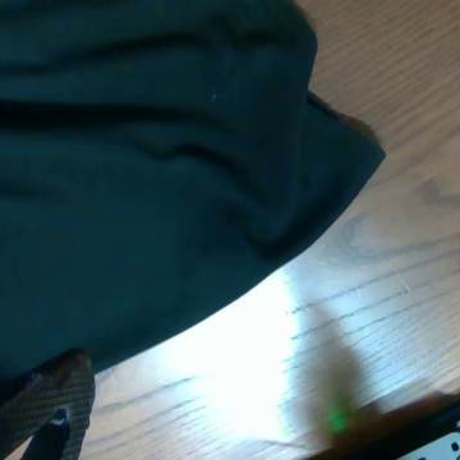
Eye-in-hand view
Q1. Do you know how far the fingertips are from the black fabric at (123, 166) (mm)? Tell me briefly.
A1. 217mm away.

